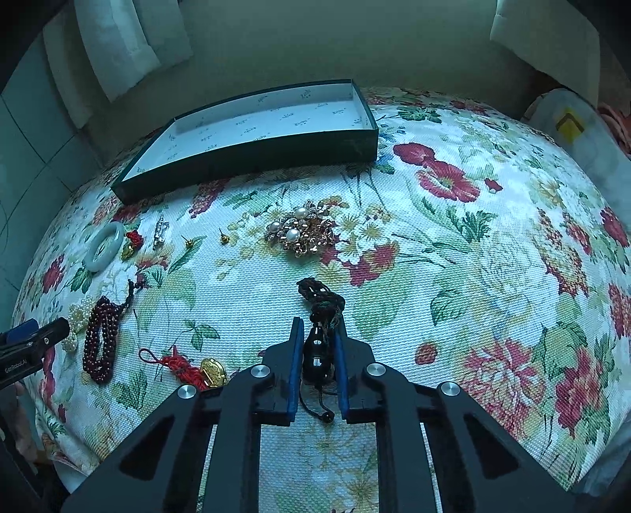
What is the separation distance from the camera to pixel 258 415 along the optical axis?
61mm

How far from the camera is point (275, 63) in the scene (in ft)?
1.402

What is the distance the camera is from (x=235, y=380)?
6.7cm

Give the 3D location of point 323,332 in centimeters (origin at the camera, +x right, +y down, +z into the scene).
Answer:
(0.2, 3.2, 11.1)

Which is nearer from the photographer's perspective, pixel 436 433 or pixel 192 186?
pixel 436 433

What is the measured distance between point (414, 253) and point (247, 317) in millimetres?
115

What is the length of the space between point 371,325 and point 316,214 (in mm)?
85

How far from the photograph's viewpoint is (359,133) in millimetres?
188

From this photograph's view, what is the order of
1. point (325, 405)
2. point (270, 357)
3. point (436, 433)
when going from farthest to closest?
point (325, 405), point (270, 357), point (436, 433)

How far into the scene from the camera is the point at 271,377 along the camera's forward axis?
0.235ft

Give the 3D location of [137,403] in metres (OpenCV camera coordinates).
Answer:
(-0.126, 0.097, 0.111)

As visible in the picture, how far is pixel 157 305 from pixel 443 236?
0.723ft

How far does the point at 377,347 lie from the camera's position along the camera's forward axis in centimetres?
12.4

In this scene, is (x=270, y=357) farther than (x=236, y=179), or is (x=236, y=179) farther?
(x=236, y=179)

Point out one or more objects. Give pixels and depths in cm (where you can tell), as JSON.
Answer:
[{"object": "knotted black cord", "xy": [322, 298]}, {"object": "floral tablecloth", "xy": [493, 276], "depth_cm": 13.5}]

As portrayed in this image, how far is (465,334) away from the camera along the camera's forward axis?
11.8 cm

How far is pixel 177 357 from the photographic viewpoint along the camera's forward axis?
0.125 m

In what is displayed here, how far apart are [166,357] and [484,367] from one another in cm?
19.6
